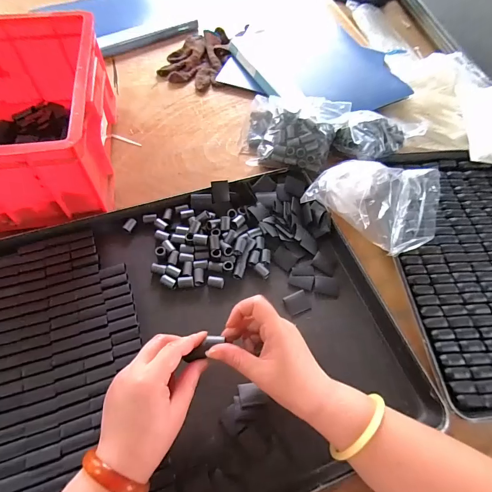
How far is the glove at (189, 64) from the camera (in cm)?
70.3
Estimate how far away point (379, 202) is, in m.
0.43
